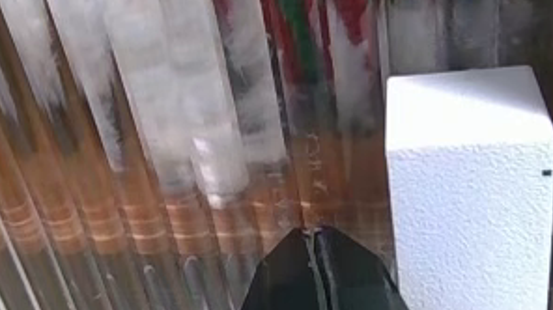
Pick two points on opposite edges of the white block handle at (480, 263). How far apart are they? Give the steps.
Actual size ≈ 1.8 cm
Edges: (397, 263), (552, 263)
Apparent size = 552 − 397 = 155 px
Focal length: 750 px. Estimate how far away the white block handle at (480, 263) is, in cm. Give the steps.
Distance from the camera = focal length × actual size / apparent size = 750 × 1.8 / 155 = 8.7 cm
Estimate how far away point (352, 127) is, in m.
0.102
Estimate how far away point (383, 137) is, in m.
0.102
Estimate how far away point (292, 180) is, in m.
0.107
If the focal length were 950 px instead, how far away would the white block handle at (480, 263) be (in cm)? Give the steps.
Distance from the camera = focal length × actual size / apparent size = 950 × 1.8 / 155 = 11.0 cm
